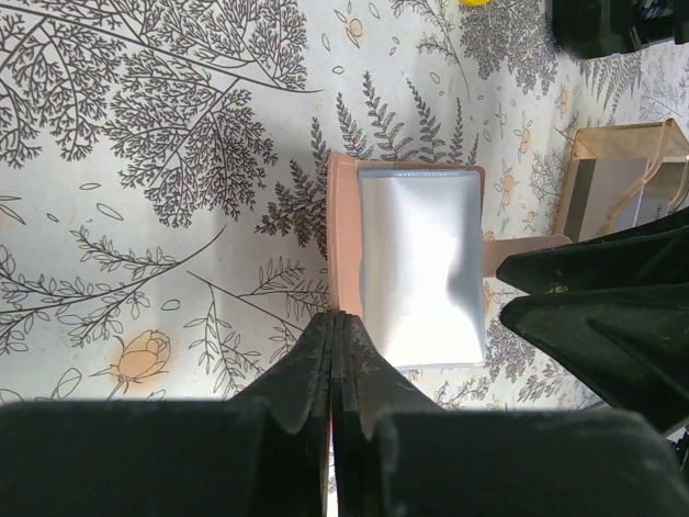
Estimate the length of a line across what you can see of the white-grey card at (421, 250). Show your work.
Actual span ≈ 9.1 cm
Endpoints: (419, 169), (424, 366)
Span in pixels = √((424 − 419)² + (366 − 169)²) = 197 px
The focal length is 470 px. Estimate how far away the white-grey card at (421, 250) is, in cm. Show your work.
Depth = focal length × actual span ÷ span in pixels = 470 × 9.1 ÷ 197 = 21.7 cm
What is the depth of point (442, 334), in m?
0.221
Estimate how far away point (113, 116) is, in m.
0.147
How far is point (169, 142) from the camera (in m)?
0.160
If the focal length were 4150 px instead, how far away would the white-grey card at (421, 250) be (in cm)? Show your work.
Depth = focal length × actual span ÷ span in pixels = 4150 × 9.1 ÷ 197 = 191.7 cm
